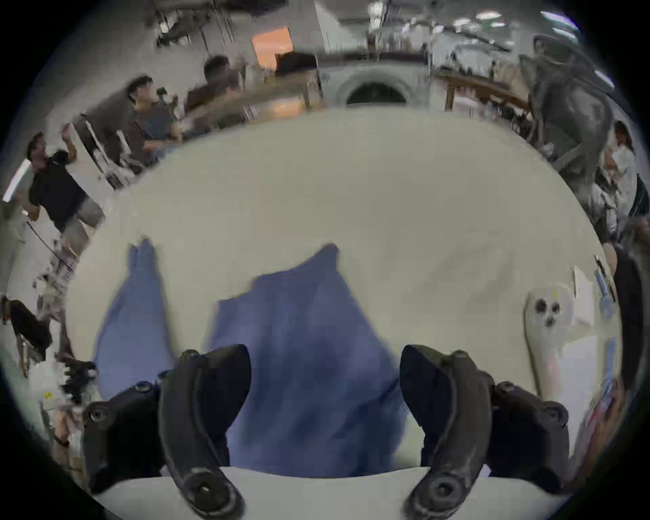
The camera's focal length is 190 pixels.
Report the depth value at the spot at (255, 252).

~219 millimetres

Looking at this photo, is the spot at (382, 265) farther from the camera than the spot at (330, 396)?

yep

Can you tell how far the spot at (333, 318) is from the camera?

~158 millimetres

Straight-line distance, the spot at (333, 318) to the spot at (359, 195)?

~165 millimetres

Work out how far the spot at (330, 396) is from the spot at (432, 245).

~176 millimetres

